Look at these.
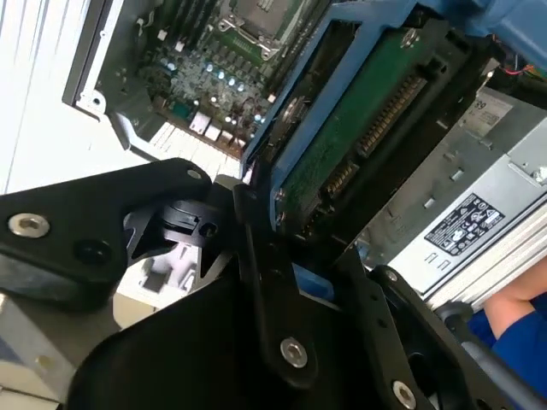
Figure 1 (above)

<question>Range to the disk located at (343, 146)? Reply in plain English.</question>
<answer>The z-distance from the camera to the disk located at (343, 146) is 10.5 centimetres.</answer>
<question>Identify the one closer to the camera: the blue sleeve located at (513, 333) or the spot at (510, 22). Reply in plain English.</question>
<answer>Of the two, the blue sleeve located at (513, 333) and the spot at (510, 22), the one nearest the camera is the spot at (510, 22).</answer>
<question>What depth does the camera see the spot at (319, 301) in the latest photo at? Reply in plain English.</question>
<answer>Looking through the camera, the spot at (319, 301) in the latest photo is about 9.9 centimetres away.</answer>
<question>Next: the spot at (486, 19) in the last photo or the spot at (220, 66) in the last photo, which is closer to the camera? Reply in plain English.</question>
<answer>Between the spot at (486, 19) in the last photo and the spot at (220, 66) in the last photo, the one closer to the camera is the spot at (486, 19) in the last photo.</answer>
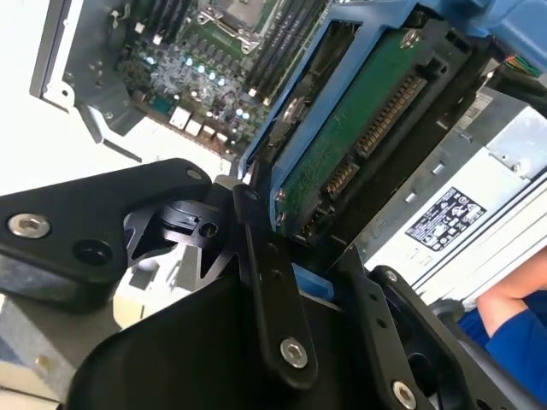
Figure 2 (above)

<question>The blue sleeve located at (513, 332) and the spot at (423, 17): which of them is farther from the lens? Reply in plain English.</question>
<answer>For the blue sleeve located at (513, 332) versus the spot at (423, 17), the deeper object is the blue sleeve located at (513, 332).</answer>
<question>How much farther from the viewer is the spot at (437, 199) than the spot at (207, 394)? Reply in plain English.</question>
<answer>The extra depth of the spot at (437, 199) over the spot at (207, 394) is 25.9 centimetres.</answer>
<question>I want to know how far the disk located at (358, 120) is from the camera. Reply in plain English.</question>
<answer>From the viewpoint of this photo, the disk located at (358, 120) is 10.3 centimetres away.</answer>
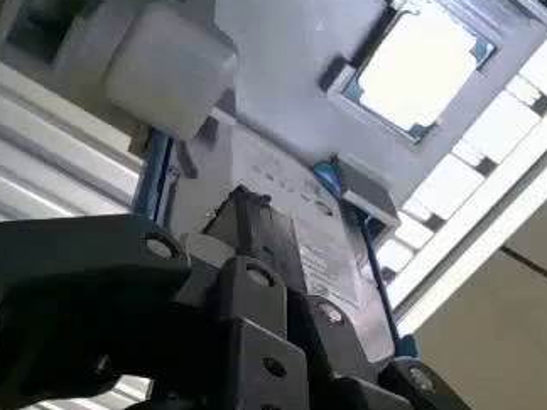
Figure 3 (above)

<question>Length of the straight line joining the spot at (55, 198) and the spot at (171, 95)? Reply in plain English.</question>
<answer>Measured in 3D, the distance from the spot at (55, 198) to the spot at (171, 95) is 19.1 centimetres.</answer>
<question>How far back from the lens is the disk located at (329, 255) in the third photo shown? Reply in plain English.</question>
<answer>The depth of the disk located at (329, 255) in the third photo shown is 26.3 centimetres.</answer>
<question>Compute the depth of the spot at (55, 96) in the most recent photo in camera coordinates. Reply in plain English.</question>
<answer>Relative to the camera, the spot at (55, 96) in the most recent photo sits at a depth of 32.3 centimetres.</answer>
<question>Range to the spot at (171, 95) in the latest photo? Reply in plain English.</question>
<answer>The camera's distance to the spot at (171, 95) in the latest photo comes out to 18.0 centimetres.</answer>
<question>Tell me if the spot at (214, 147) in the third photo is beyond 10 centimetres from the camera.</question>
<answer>Yes.</answer>
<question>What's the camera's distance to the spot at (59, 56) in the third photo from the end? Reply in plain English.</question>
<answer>Looking through the camera, the spot at (59, 56) in the third photo from the end is about 26.5 centimetres away.</answer>
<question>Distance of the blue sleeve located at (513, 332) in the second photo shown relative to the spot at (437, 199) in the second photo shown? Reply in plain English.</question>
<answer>As the crow flies, the spot at (437, 199) in the second photo shown to the blue sleeve located at (513, 332) in the second photo shown is 64.8 centimetres.</answer>
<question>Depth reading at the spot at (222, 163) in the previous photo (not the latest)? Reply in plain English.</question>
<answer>Seen from the camera, the spot at (222, 163) in the previous photo (not the latest) lies at a depth of 40.5 centimetres.</answer>
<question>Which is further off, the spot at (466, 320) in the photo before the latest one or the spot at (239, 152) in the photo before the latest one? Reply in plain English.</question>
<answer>Seen from the camera, of the spot at (466, 320) in the photo before the latest one and the spot at (239, 152) in the photo before the latest one the further one is the spot at (466, 320) in the photo before the latest one.</answer>
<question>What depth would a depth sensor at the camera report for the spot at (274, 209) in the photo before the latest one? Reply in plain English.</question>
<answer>The spot at (274, 209) in the photo before the latest one sits 12.9 centimetres from the camera.</answer>
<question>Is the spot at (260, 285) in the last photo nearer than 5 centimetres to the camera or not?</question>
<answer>No.</answer>
